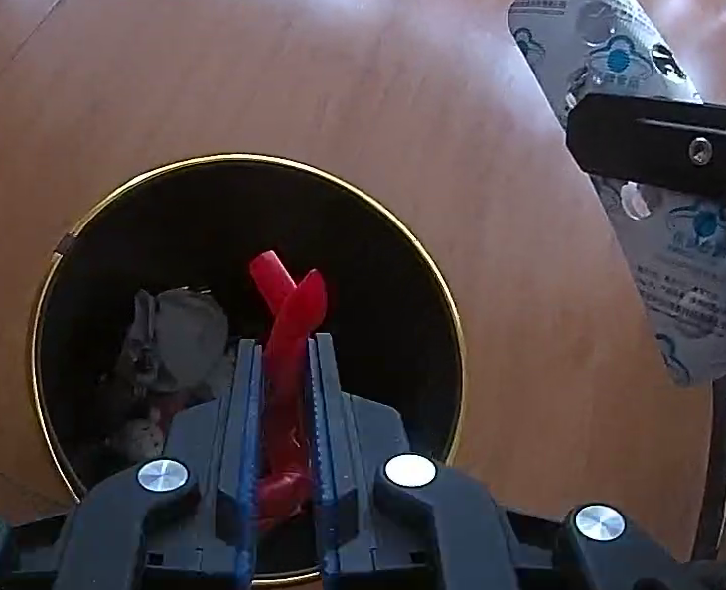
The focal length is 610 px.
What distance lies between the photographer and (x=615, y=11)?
0.14 metres

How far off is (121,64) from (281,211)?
40.4 centimetres

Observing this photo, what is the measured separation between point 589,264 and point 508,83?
0.29 meters

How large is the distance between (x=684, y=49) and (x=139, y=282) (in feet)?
4.09

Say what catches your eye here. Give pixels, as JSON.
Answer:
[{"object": "twisted red plastic scrap", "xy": [290, 317]}]

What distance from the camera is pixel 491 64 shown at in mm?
866

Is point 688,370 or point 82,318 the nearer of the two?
point 688,370

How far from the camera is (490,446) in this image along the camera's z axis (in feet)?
2.14

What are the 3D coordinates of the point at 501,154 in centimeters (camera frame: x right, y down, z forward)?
(19.1, -18.6, 80.4)

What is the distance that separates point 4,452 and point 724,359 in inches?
21.55

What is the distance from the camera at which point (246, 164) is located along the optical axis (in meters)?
0.35

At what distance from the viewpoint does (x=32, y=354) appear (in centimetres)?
28.5

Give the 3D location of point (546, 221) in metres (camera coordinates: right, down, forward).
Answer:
(0.247, -0.091, 0.789)

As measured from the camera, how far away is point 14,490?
0.47 m

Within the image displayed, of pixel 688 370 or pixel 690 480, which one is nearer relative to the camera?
pixel 688 370

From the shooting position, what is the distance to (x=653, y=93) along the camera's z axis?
0.13 m

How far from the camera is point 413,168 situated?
74.2 centimetres

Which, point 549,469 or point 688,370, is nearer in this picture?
point 688,370
